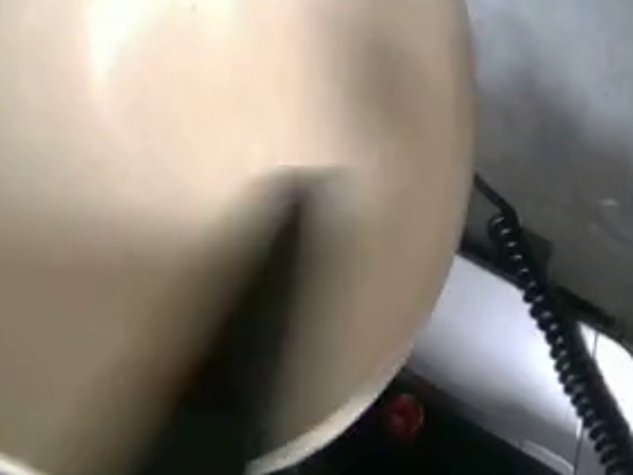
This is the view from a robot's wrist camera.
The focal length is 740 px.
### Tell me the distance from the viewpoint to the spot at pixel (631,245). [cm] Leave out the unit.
64.4

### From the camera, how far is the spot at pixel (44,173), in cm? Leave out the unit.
17.9

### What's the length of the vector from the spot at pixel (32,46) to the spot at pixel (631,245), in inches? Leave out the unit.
23.1

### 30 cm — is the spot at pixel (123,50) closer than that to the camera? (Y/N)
Y

